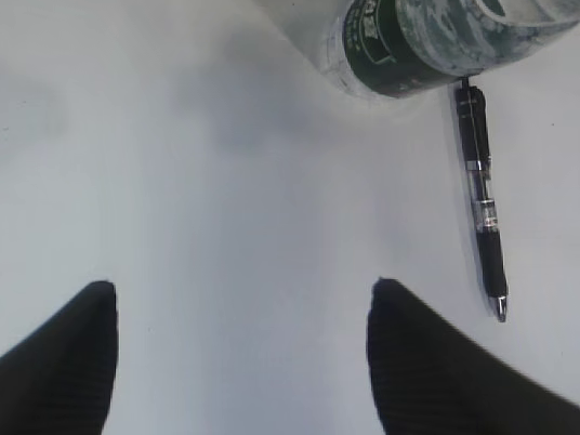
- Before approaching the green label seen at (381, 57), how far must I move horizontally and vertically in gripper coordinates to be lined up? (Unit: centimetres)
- Go 6.1cm right and 3.9cm up.
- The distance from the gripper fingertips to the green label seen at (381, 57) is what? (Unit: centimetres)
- About 15.2cm straight-line.
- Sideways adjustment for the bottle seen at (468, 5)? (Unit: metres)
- 0.074m right, roughly.
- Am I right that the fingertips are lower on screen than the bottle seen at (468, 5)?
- Yes.
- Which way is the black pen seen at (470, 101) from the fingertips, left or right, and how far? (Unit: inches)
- 5.2in right, approximately.
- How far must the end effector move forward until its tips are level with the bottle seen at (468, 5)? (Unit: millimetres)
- 84mm in the pointing direction.
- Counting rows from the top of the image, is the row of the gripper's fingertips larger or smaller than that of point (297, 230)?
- The row number is larger for the gripper's fingertips.
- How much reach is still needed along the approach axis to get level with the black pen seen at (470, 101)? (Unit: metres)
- 0.202m more.
